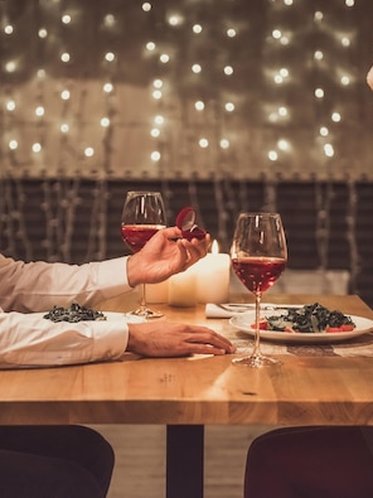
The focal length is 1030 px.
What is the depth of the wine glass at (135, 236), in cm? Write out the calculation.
Edges: (145, 191), (139, 317)
Real size ≈ 29.8 cm
Size in pixels = √((145 - 139)² + (317 - 191)²) = 126 px
Distance from the camera = focal length × real size / size in pixels = 1030 × 29.8 / 126 = 243.6 cm
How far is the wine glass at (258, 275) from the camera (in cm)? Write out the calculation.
Edges: (258, 212), (258, 367)
Real size ≈ 28.7 cm
Size in pixels = 367 - 212 = 155 px
Distance from the camera = focal length × real size / size in pixels = 1030 × 28.7 / 155 = 190.7 cm
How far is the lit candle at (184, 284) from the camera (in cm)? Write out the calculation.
Edges: (191, 266), (191, 306)
Real size ≈ 10.0 cm
Size in pixels = 306 - 266 = 40 px
Distance from the camera = focal length × real size / size in pixels = 1030 × 10.0 / 40 = 257.5 cm
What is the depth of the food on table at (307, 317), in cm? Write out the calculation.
Edges: (258, 324), (353, 321)
Real size ≈ 19.4 cm
Size in pixels = √((353 - 258)² + (324 - 321)²) = 95 px
Distance from the camera = focal length × real size / size in pixels = 1030 × 19.4 / 95 = 210.3 cm
